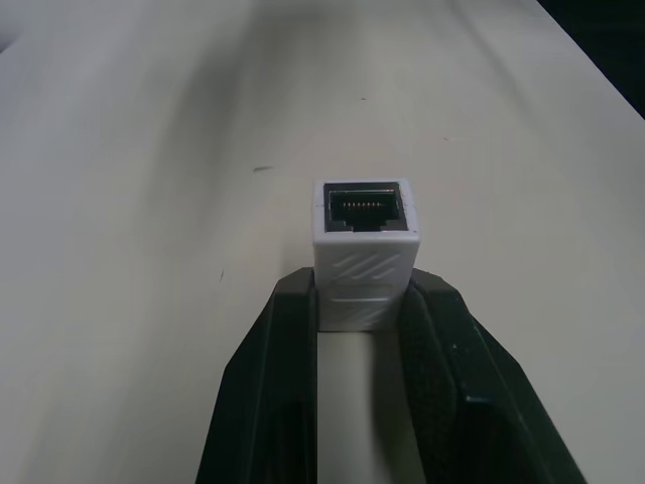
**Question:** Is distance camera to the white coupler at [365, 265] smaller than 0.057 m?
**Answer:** no

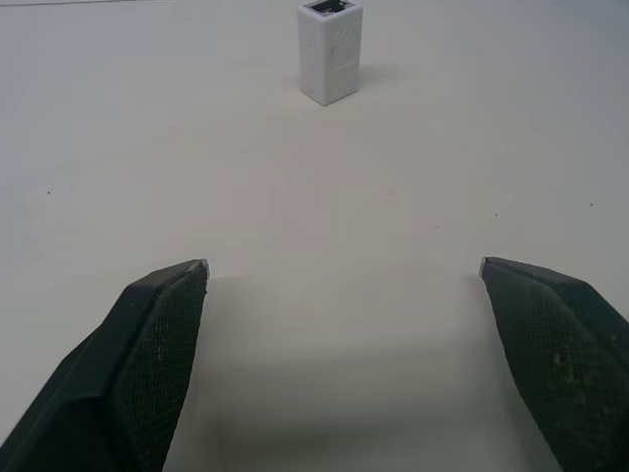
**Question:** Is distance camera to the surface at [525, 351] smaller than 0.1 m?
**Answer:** yes

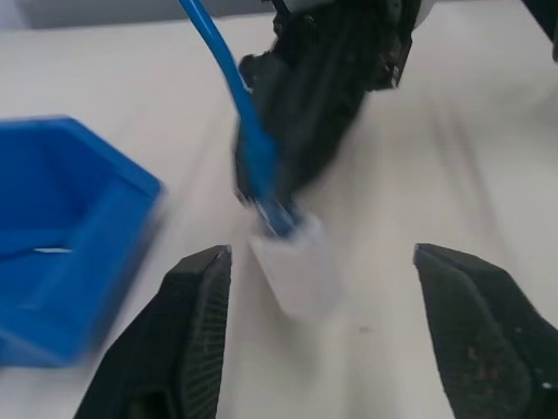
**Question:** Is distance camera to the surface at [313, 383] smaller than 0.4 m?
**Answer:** yes

